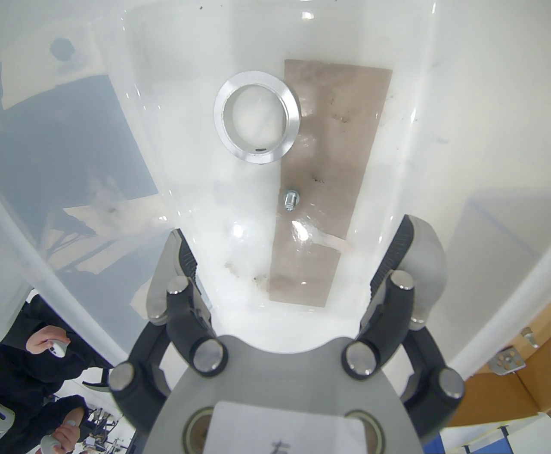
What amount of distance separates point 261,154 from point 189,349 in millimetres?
106

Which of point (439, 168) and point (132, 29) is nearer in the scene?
point (132, 29)

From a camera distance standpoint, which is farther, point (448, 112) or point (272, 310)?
point (272, 310)

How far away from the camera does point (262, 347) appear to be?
0.289m

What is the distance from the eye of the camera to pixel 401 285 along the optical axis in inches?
3.07

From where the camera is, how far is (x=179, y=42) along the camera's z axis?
0.357 feet

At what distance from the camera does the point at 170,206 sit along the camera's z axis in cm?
16.8

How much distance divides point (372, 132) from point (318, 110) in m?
0.037

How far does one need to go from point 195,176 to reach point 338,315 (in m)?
0.209

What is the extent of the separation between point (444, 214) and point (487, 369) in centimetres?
31.9

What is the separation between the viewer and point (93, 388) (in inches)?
32.38

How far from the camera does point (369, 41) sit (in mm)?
105

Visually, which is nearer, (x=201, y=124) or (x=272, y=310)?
(x=201, y=124)

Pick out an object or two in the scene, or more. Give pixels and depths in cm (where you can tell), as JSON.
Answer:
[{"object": "small silver bolt", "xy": [290, 200], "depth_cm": 15.1}, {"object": "translucent white plastic bin", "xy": [456, 171], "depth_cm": 13.9}, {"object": "silver metal ring", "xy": [256, 123]}]

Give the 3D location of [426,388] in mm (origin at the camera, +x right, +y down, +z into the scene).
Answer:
(46, 56, 63)

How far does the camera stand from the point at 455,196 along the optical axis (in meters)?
0.149

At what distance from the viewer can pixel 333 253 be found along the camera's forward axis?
7.29 inches

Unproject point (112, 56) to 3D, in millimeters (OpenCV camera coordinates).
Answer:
(-103, -96, 112)
